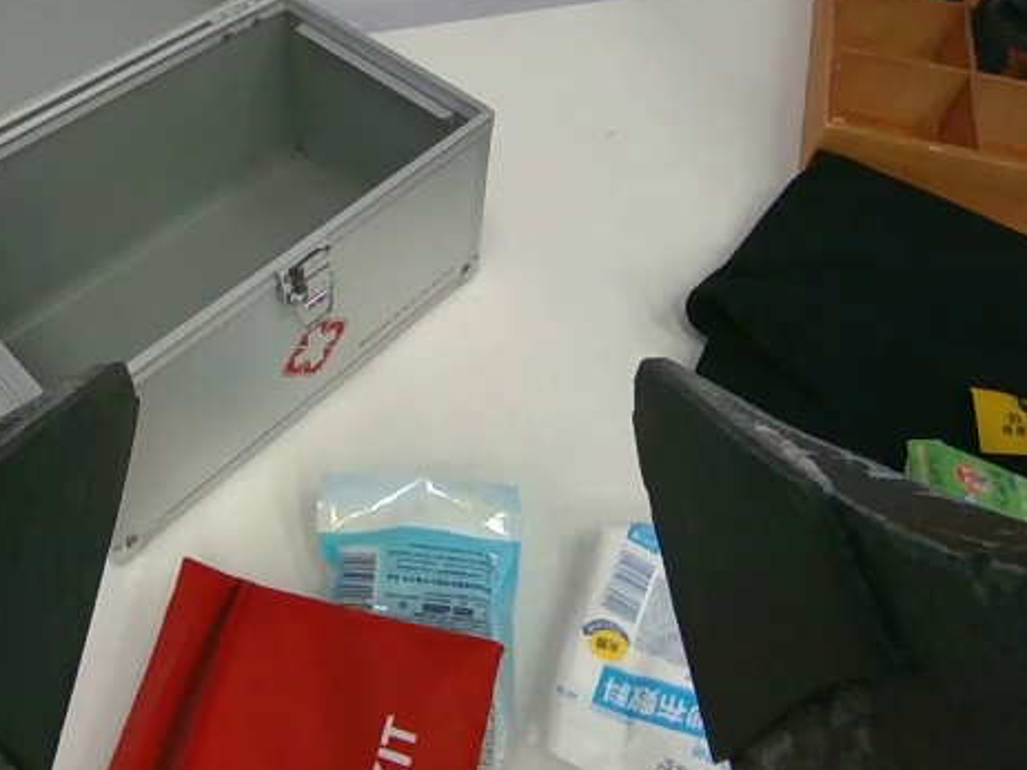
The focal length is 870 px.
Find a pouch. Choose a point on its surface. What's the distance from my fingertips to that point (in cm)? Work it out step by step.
Where the fingertips would meet: pixel (378, 379), depth ≈ 14.9 cm
Pouch: pixel (302, 713), depth ≈ 31.9 cm
Forward = object depth - fingertip depth = 31.9 - 14.9 = 17.0 cm
Right of the fingertips ≈ -3.1 cm
Down from the fingertips ≈ 14.6 cm
Total distance = sqrt(forward^2 + right^2 + down^2) = sqrt(17.0^2 + (-3.1)^2 + 14.6^2) = 22.6 cm
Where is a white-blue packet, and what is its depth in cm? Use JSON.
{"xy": [628, 669], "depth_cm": 34.9}
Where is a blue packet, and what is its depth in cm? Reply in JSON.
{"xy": [418, 553], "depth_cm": 38.0}
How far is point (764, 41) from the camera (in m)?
0.658
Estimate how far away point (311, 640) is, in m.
0.335
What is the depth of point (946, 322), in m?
0.446
